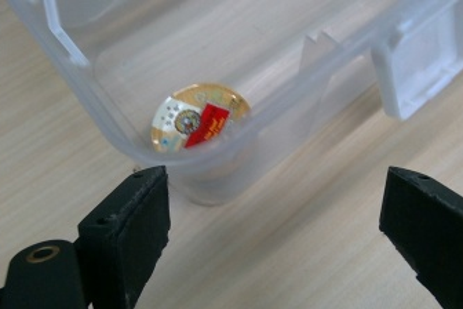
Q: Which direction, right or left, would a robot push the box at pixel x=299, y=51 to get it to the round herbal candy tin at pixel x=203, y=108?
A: left
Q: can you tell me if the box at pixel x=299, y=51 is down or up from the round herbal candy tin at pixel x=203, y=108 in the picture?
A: up
